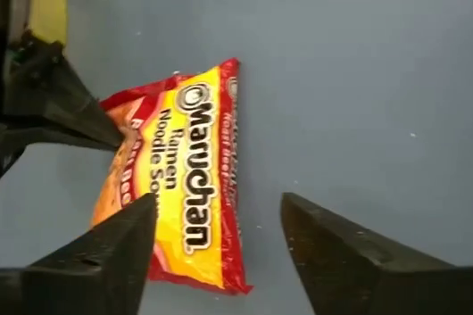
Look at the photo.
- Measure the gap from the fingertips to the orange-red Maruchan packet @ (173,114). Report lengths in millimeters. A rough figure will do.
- The orange-red Maruchan packet is located 90 millimeters from the end effector's fingertips.
